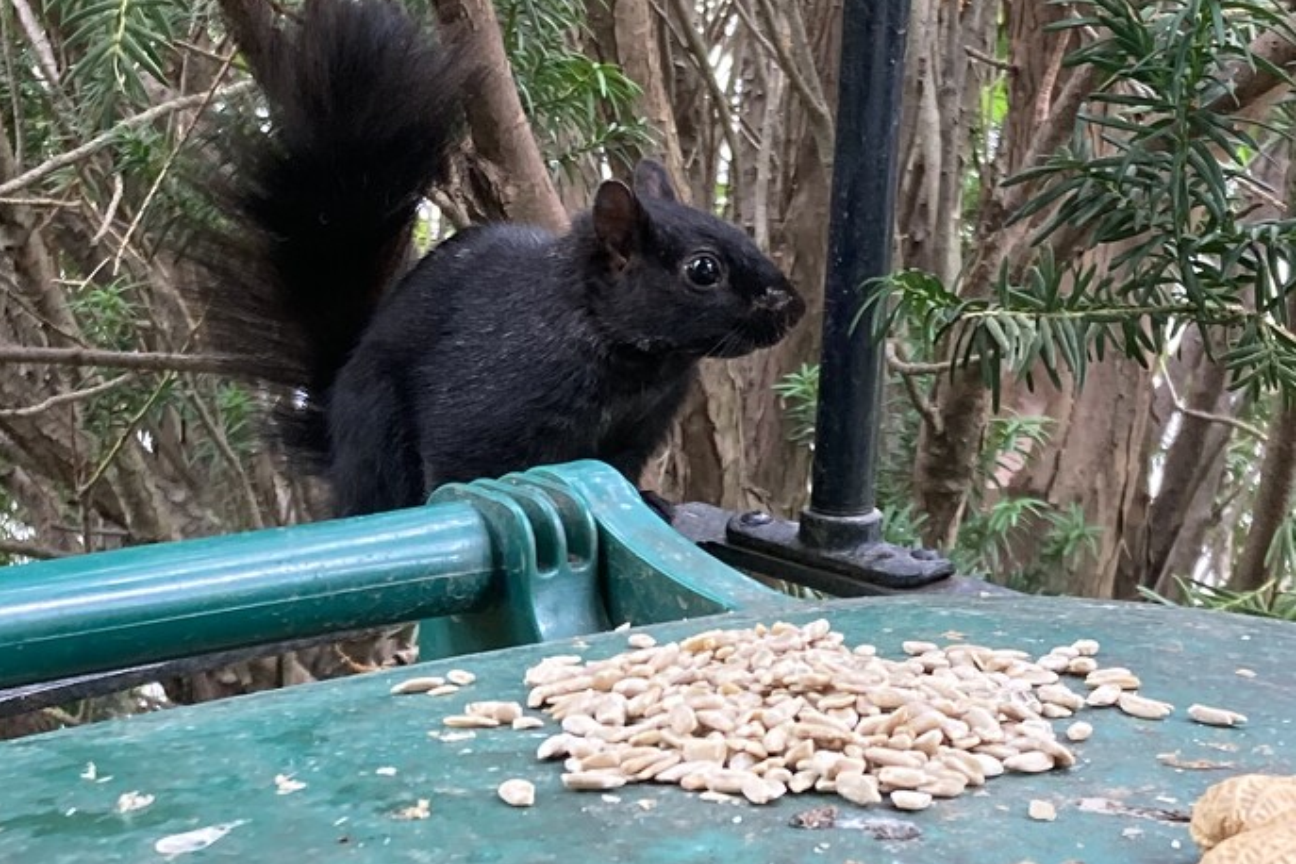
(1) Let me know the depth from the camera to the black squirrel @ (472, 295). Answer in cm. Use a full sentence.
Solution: The distance between the lens and the black squirrel @ (472, 295) is 91.3 centimeters.
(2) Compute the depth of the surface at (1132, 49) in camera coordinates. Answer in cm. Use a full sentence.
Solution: The surface at (1132, 49) has a depth from the camera of 69.0 centimeters.
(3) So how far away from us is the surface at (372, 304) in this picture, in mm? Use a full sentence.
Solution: Along the camera's viewing axis, the surface at (372, 304) is 958 millimeters out.
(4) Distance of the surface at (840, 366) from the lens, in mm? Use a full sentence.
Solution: The estimated depth of the surface at (840, 366) from the camera is 736 millimeters.
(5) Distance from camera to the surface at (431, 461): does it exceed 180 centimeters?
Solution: No.
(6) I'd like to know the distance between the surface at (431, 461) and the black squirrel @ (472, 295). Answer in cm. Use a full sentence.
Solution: A string stretched from the surface at (431, 461) to the black squirrel @ (472, 295) would measure 5.9 centimeters.
